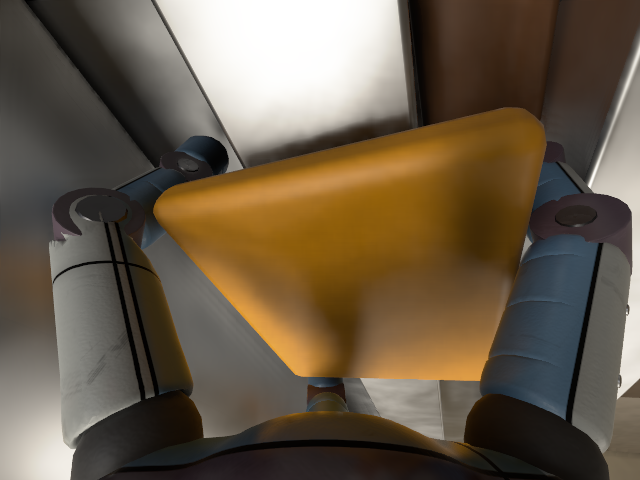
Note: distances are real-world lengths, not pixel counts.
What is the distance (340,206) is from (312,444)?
0.144ft

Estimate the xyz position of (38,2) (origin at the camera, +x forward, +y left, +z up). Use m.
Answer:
(0.104, 0.103, 0.087)

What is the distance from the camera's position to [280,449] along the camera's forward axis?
0.094ft

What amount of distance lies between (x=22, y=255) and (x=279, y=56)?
103mm

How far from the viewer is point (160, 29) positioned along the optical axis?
105 mm

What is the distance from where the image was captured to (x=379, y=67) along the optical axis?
61 millimetres

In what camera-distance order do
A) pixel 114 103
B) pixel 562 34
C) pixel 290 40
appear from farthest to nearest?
pixel 114 103 > pixel 562 34 > pixel 290 40

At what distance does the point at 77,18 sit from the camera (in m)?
0.11

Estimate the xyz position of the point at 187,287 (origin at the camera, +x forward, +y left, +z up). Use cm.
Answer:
(15.6, 7.3, -2.6)

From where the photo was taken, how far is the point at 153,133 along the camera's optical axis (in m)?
0.14

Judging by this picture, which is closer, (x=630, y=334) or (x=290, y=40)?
(x=290, y=40)

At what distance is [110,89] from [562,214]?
0.557 feet

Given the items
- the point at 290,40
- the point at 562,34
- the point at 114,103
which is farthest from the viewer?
the point at 114,103

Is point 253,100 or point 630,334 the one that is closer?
point 253,100

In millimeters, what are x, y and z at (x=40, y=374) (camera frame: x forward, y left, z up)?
(93, 91, -44)

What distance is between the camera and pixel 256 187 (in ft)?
0.21

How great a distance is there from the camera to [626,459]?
2.92 meters

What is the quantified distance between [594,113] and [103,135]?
0.569 ft

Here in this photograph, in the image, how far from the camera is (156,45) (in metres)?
0.11

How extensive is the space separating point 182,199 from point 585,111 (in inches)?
4.38

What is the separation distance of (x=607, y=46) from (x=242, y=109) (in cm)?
8.9

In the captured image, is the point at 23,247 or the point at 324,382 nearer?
the point at 23,247

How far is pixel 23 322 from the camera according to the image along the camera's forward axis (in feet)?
0.30
